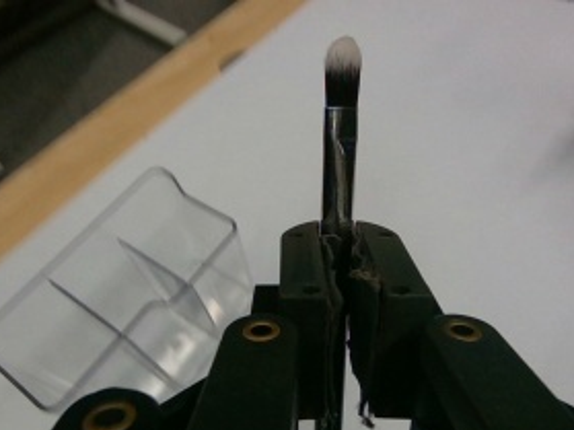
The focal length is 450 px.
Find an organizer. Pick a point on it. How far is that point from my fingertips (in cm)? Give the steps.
Where the fingertips would meet: pixel (332, 276), depth ~ 11.4 cm
Organizer: pixel (116, 299), depth ~ 27.5 cm
Ahead = object depth - fingertip depth = 27.5 - 11.4 = 16.1 cm
Right of the fingertips ~ -11.9 cm
Down from the fingertips ~ 2.5 cm
Distance = sqrt(ahead**2 + right**2 + down**2) = sqrt(16.1**2 + (-11.9)**2 + 2.5**2) = 20.2 cm
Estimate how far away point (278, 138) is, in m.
0.405
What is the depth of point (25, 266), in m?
0.351
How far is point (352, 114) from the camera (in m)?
0.096
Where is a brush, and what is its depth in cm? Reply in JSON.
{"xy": [336, 155], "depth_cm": 9.5}
